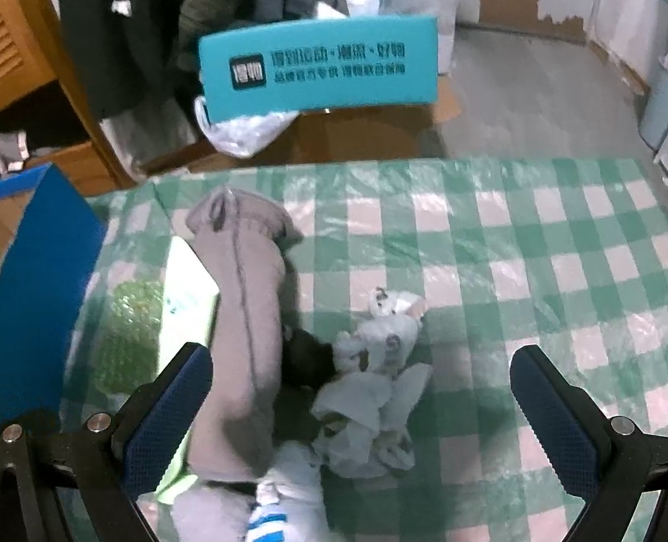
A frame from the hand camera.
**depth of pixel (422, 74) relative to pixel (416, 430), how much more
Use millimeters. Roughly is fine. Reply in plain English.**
My estimate is 213 millimetres.

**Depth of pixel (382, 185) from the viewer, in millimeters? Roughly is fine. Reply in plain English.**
Around 322 millimetres.

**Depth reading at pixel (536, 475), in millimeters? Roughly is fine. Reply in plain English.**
Its depth is about 197 millimetres.

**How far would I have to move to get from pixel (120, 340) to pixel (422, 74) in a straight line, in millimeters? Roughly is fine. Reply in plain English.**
The distance is about 492 millimetres.

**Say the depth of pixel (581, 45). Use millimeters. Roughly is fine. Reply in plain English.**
About 1154 millimetres from the camera.

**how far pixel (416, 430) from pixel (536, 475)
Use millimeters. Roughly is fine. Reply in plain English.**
About 99 millimetres apart.

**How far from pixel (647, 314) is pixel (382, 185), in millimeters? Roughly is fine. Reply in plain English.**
The distance is about 278 millimetres.

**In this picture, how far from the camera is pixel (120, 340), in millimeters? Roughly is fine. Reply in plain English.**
Close to 259 millimetres.

